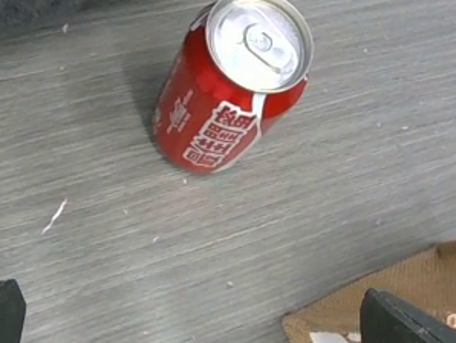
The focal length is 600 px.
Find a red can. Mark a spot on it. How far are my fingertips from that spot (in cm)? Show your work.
Where the fingertips would meet: at (190, 297), depth ~ 14.9 cm
Red can: at (233, 81), depth ~ 27.6 cm
Ahead = object depth - fingertip depth = 27.6 - 14.9 = 12.7 cm
Right of the fingertips ~ 1.8 cm
Down from the fingertips ~ -8.4 cm
Distance = sqrt(ahead**2 + right**2 + down**2) = sqrt(12.7**2 + 1.8**2 + (-8.4)**2) = 15.3 cm
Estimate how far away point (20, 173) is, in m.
0.35
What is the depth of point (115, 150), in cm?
37.3
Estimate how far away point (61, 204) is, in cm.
35.7
